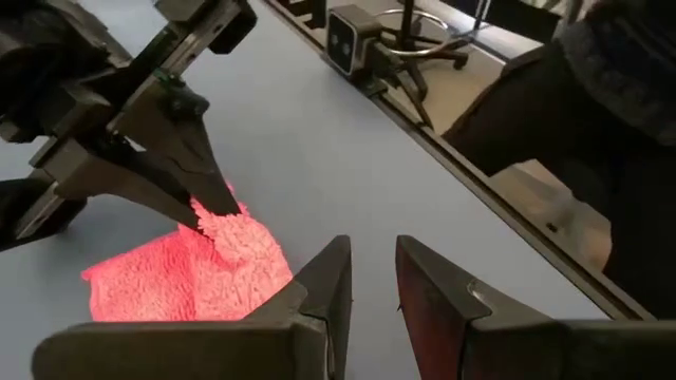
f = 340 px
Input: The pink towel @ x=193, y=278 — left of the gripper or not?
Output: Yes
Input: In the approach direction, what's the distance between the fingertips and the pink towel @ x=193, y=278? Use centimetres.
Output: 7.1cm from the fingertips.
